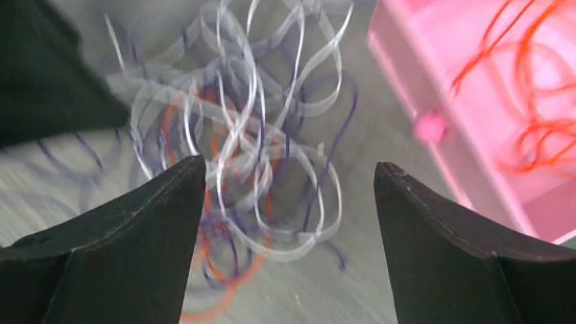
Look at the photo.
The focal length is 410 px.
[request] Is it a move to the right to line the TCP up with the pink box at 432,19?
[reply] yes
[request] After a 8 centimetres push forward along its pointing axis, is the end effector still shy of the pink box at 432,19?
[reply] yes
